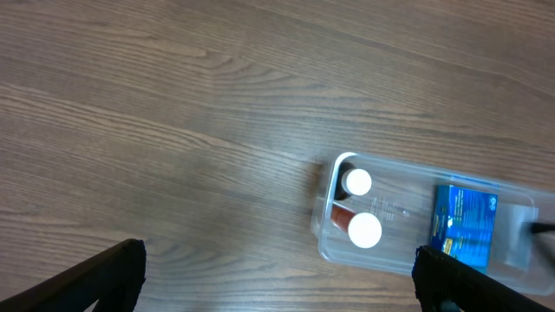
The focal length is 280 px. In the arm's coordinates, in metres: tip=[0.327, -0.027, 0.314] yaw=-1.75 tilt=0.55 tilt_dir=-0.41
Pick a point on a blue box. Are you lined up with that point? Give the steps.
Blue box: pixel (465, 204)
Where the gripper would land: (246, 195)
Gap right in the image: about 0.318 m
Gap up in the image: about -0.010 m
Image right, in the arm's axes = (cos(yaw), sin(yaw)) = (cos(-1.75), sin(-1.75)) = (-0.178, -0.984)
Image up, in the arm's axes = (-sin(yaw), cos(yaw)) = (0.984, -0.178)
Move = gap right * image right + gap up * image up = 0.318 * (-0.178, -0.984) + (-0.010) * (0.984, -0.178) = (-0.066, -0.311) m
New position = tip + move = (0.327, -0.027) + (-0.066, -0.311) = (0.261, -0.338) m
Distance to move = sqrt((-0.066)^2 + (-0.311)^2) = 0.318 m
Lined up (within 0.02 m)? 0.318 >= 0.02, so no
